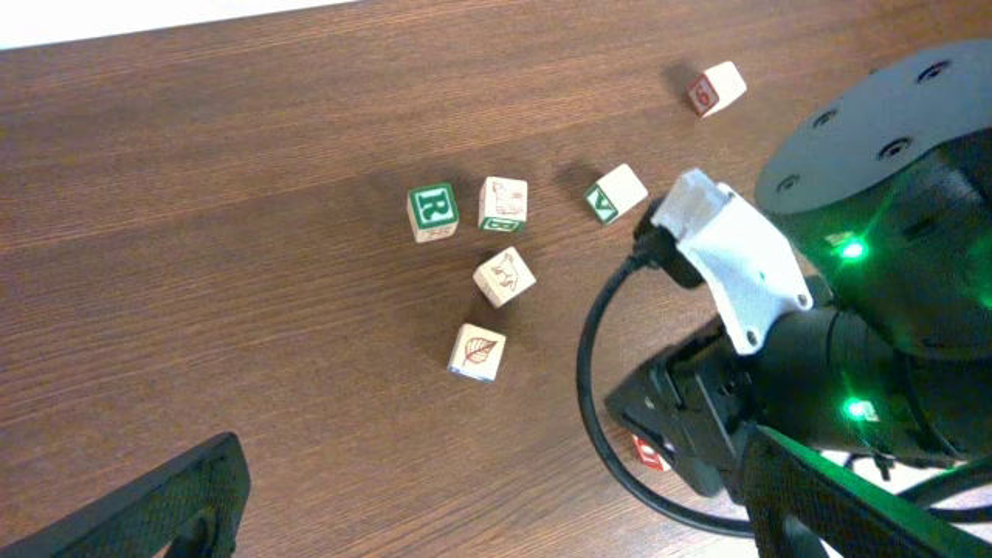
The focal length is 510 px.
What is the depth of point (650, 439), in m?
0.263
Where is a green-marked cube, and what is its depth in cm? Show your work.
Position in the image: (431, 208)
Opposite edges: (426, 186), (439, 237)
Apparent size = √((439 − 426)² + (237 − 186)²) = 53 px
Actual size ≈ 3.7 cm
Distance = focal length × actual size / apparent size = 510 × 3.7 / 53 = 35.6 cm
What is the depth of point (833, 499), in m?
0.070
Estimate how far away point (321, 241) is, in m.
0.360
